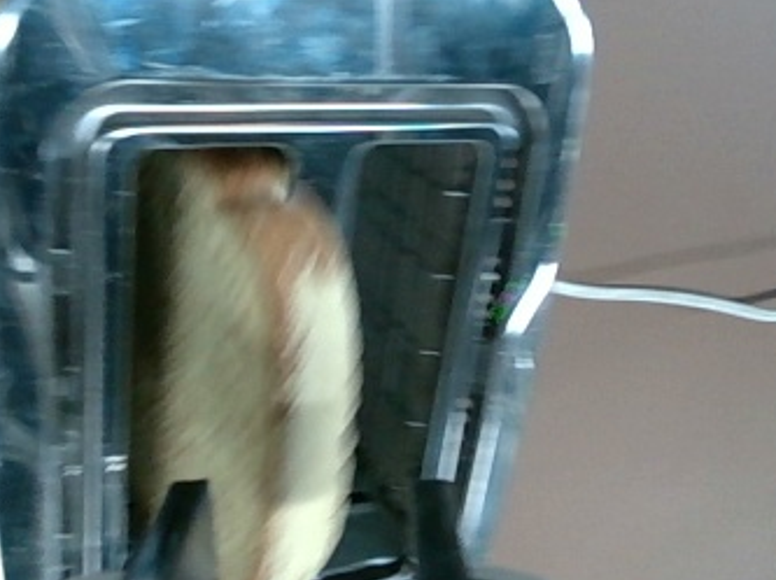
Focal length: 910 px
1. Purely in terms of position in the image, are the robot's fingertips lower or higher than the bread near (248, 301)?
Lower.
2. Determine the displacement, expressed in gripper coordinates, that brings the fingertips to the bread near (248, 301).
14 mm to the left, 35 mm up, 31 mm forward.
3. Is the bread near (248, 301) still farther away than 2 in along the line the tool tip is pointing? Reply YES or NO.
NO.
